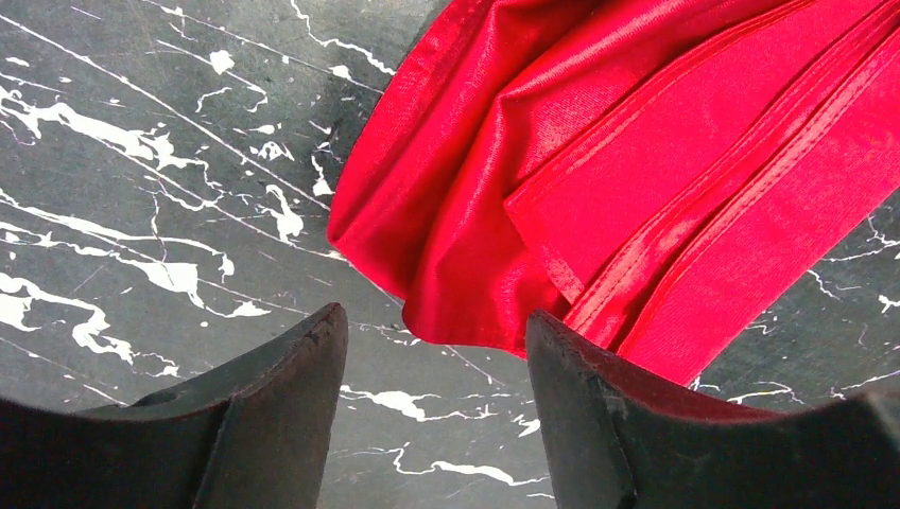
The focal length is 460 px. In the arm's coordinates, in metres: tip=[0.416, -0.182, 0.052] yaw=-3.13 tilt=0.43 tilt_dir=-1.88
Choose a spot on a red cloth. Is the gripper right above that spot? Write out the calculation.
Red cloth: at (623, 156)
Where the gripper would land: (427, 285)
Error right in the image ≈ 0.071 m
Error up in the image ≈ 0.043 m
Image right, in the arm's axes = (cos(yaw), sin(yaw)) = (cos(-3.13), sin(-3.13)) = (-1.000, -0.012)
Image up, in the arm's axes = (-sin(yaw), cos(yaw)) = (0.012, -1.000)
Move = error right × image right + error up × image up = 0.071 × (-1.000, -0.012) + 0.043 × (0.012, -1.000) = (-0.070, -0.044) m
New position = tip + move = (0.416, -0.182) + (-0.070, -0.044) = (0.346, -0.226) m
Length of the move = √((-0.070)² + (-0.044)²) = 0.083 m
Lined up (within 0.02 m)? 0.083 ≥ 0.02, so no
